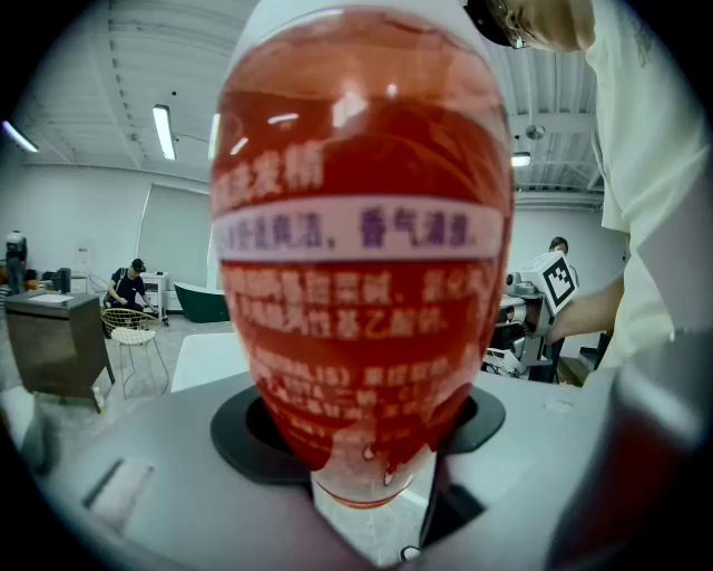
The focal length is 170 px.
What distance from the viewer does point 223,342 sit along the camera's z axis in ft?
2.959

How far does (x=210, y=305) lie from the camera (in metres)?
2.314

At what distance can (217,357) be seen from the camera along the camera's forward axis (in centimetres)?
74.0

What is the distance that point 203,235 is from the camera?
259.2cm

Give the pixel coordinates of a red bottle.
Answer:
(362, 245)

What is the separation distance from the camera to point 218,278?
2906 mm
